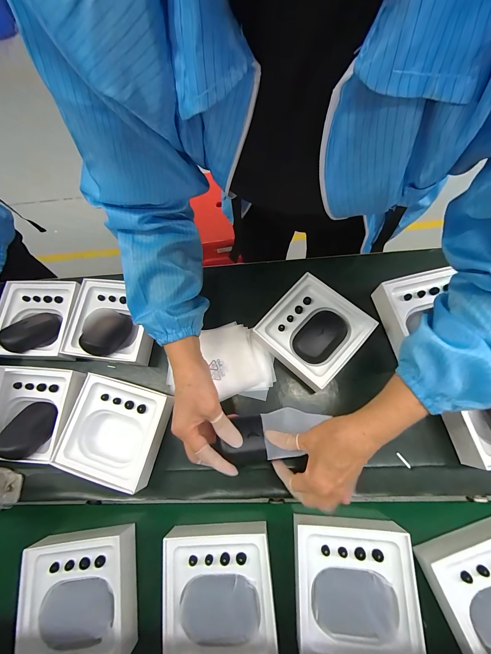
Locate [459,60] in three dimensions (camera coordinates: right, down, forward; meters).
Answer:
(0.103, -0.129, 0.136)

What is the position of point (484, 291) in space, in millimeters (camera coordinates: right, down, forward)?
(221, -34, 262)

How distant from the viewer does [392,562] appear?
33.8cm

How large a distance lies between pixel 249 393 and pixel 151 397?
0.151 metres

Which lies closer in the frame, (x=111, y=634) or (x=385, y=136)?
(x=385, y=136)

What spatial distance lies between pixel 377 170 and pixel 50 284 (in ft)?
1.723

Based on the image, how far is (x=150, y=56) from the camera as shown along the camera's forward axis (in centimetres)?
15.2

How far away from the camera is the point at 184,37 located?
0.144 meters

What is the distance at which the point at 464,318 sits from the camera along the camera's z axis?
26.5 cm

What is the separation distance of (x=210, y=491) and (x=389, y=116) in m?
0.452

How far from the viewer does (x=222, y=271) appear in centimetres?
59.6

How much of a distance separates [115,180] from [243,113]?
0.151m

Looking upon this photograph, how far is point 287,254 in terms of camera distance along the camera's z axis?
0.776m

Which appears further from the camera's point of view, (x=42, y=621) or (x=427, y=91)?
(x=42, y=621)

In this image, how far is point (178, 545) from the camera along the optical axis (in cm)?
35.3

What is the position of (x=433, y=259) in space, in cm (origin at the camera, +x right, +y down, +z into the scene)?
(33.2, -11.9, 49.5)

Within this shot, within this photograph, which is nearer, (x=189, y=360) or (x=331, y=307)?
(x=189, y=360)

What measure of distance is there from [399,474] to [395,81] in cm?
43.8

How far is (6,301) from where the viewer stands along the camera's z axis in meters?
0.464

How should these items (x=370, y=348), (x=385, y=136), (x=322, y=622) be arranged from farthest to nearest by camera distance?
(x=370, y=348) → (x=322, y=622) → (x=385, y=136)

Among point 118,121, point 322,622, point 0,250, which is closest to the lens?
point 118,121

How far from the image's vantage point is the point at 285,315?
1.439 feet

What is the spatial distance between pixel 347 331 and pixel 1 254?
2.424 ft
